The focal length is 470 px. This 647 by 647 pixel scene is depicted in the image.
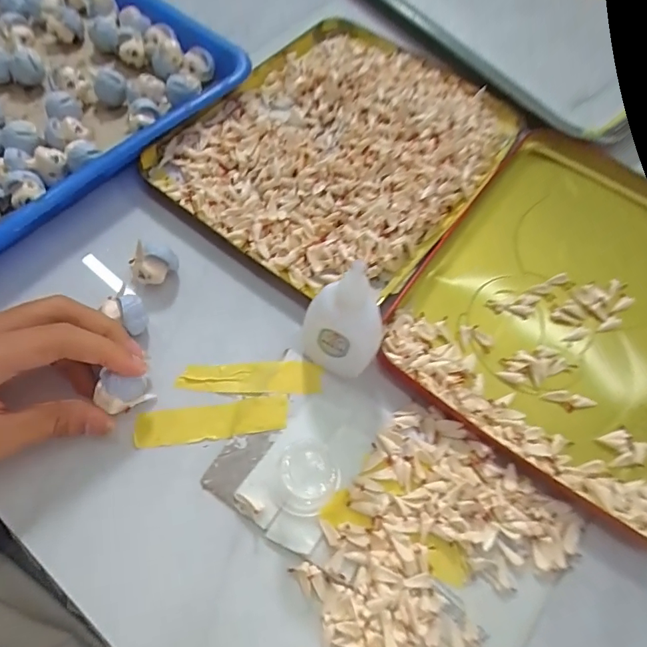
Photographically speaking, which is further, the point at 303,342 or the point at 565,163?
the point at 565,163

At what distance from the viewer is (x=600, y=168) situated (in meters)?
0.371

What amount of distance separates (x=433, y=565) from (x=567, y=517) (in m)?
0.079

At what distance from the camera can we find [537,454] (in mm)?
255

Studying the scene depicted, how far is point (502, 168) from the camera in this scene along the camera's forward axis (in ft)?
1.173

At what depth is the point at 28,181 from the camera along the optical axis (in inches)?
11.62

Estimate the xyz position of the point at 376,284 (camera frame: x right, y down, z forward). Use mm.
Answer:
(35, -26, 306)

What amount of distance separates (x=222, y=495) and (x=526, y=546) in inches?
6.31

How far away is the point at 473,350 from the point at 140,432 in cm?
20.1

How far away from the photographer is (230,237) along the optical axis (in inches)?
12.04

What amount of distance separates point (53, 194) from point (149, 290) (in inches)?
3.33

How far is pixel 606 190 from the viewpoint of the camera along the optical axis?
36.3 cm

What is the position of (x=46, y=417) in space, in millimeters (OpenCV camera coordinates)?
(-136, 46, 228)

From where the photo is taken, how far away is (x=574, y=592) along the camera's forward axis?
0.234 metres

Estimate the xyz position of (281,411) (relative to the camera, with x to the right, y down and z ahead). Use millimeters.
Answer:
(-24, 49, 260)

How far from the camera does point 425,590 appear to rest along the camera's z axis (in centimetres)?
22.9

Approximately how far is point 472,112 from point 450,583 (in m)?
0.337

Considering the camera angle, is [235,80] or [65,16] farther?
[65,16]

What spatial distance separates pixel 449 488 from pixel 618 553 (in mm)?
91

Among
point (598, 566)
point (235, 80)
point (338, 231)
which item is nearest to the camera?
point (598, 566)

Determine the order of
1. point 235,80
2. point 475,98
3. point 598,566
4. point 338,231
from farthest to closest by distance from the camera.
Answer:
point 475,98 > point 235,80 > point 338,231 > point 598,566

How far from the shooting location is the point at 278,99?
0.373 metres

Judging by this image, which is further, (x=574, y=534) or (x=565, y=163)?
(x=565, y=163)
